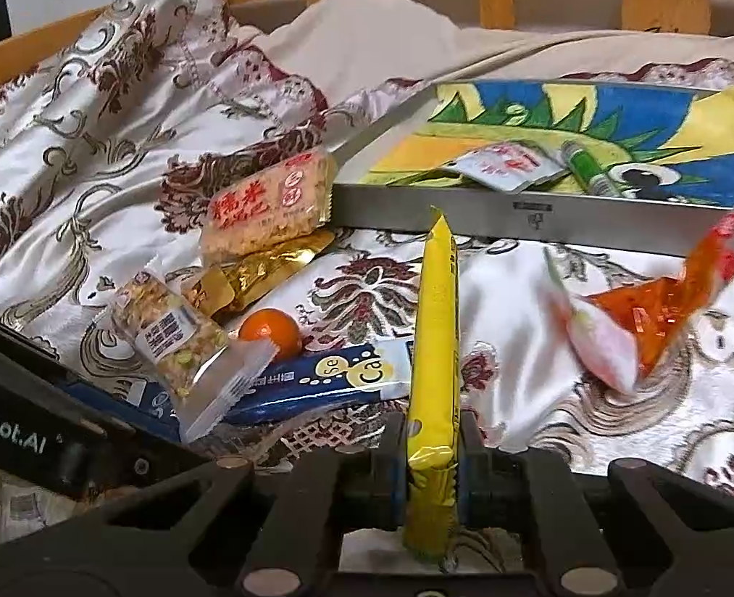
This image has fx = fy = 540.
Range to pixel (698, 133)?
It's roughly 396 millimeters from the lens.
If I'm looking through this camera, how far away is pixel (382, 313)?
292 millimeters.
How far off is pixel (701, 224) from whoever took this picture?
Close to 250 millimeters.
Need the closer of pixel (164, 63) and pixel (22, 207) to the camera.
Pixel (22, 207), it seems.
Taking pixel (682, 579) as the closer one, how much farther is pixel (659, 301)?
Estimated 181 millimeters.
